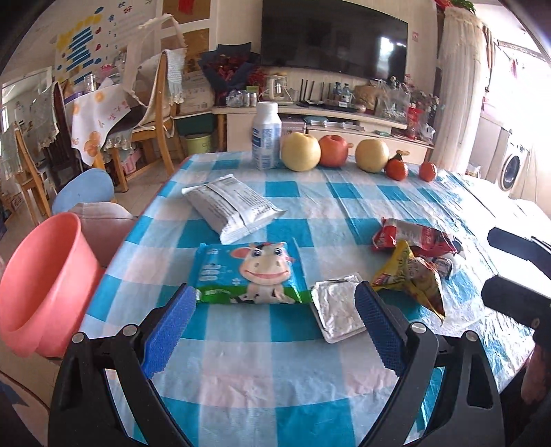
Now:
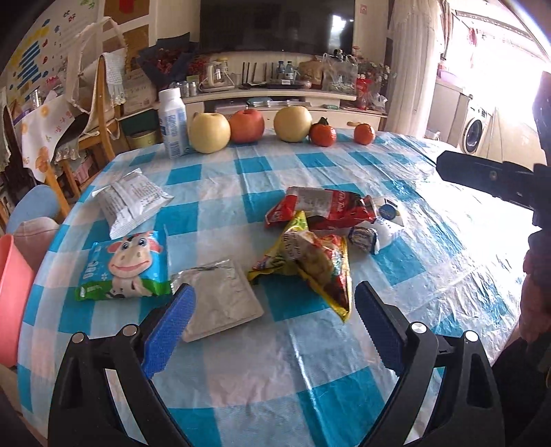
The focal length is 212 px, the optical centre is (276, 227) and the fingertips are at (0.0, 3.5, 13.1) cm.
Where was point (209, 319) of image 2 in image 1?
[347, 324]
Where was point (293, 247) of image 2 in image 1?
[414, 269]
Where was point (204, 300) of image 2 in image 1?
[342, 308]
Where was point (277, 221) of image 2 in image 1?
[383, 247]
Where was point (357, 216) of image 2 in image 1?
[444, 249]
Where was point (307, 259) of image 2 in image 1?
[421, 278]
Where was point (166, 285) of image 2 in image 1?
[308, 294]
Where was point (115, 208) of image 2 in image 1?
[224, 211]
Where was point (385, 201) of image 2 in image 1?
[454, 238]
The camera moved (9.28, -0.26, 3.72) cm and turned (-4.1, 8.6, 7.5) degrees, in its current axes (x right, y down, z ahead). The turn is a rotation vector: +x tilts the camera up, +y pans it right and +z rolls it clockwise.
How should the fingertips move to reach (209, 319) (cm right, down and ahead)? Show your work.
Same point in image 1: (347, 324)
Lens distortion: too large to triangulate
Depth ≈ 13.6 cm
Right of the camera ≈ -4.8 cm
Down from the camera ≈ 6.6 cm
From the fingertips = (right, down, depth) - fingertips = (-4.8, 6.6, 13.6) - (0.0, 3.5, 13.1) = (-4.8, 3.1, 0.5) cm
Between the fingers? no
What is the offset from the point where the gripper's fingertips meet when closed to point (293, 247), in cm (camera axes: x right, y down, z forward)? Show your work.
Same point in image 1: (414, 269)
Lens distortion: too large to triangulate
Depth ≈ 14.7 cm
Right of the camera = (x - centre x) * depth / focal length = (293 - 276) * 14.7 / 212 = 1.2 cm
Down from the camera = (y - centre y) * depth / focal length = (247 - 227) * 14.7 / 212 = 1.4 cm
From the fingertips = (right, down, depth) - fingertips = (1.2, 1.4, 14.7) - (0.0, 3.5, 13.1) = (1.2, -2.1, 1.6) cm
Between the fingers? no
